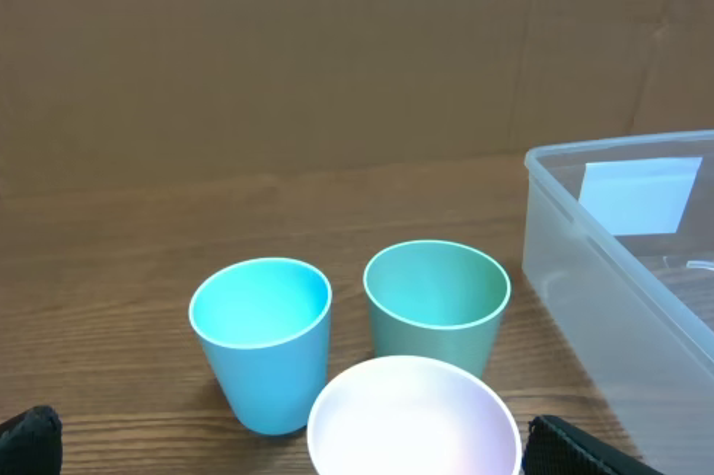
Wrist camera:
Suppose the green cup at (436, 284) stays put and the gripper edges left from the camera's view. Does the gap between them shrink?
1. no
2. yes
1

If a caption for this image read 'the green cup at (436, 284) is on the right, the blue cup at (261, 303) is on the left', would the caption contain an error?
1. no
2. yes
1

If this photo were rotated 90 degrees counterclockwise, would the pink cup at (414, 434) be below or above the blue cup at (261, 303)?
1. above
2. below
1

